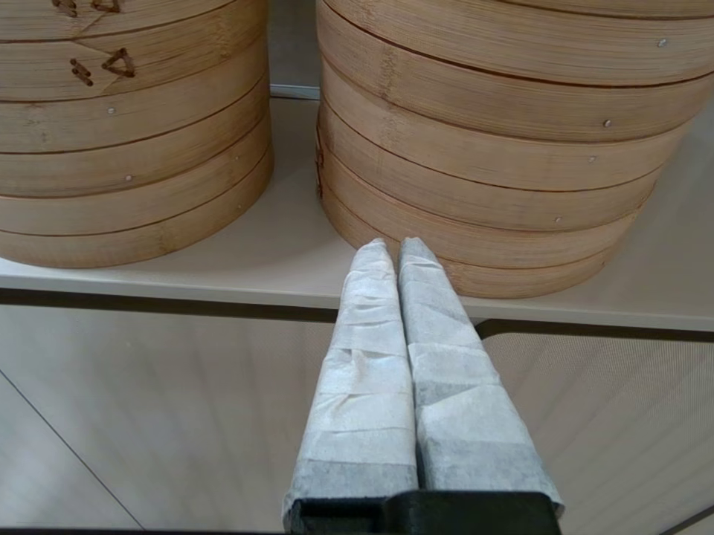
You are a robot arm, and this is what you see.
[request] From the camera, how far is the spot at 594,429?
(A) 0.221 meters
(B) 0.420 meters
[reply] (B)
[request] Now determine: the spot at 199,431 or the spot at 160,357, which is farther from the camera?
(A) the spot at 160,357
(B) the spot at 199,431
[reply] (B)
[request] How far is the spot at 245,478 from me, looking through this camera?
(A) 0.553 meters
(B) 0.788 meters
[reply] (A)
